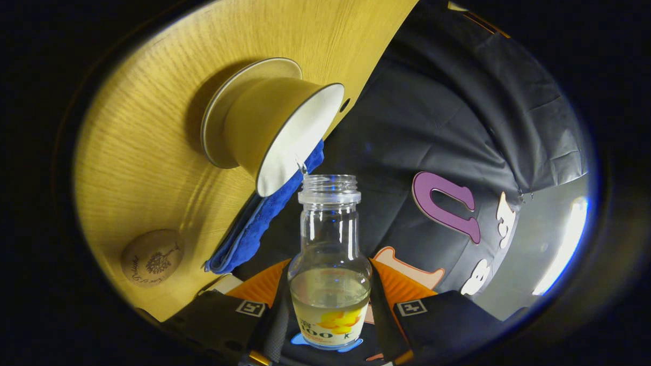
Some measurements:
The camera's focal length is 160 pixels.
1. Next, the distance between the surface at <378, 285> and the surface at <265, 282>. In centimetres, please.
about 7.8 cm
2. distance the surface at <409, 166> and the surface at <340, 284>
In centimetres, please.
about 60.6 cm
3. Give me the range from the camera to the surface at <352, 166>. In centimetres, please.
about 62.3 cm
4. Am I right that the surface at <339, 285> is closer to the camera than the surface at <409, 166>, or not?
yes
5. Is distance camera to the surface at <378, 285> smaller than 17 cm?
yes
